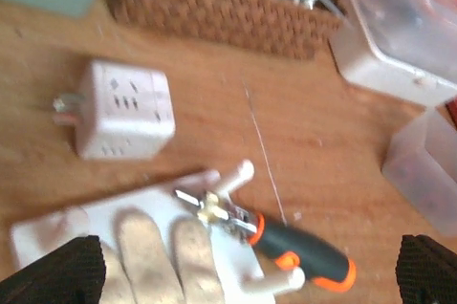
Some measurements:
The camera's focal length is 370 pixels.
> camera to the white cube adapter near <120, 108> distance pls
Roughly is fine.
Approximately 25 centimeters.
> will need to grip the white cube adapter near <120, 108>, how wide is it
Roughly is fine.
Approximately 8 centimeters.
